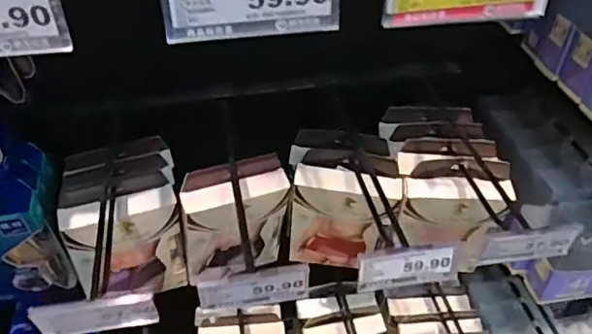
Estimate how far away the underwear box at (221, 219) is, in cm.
73.1
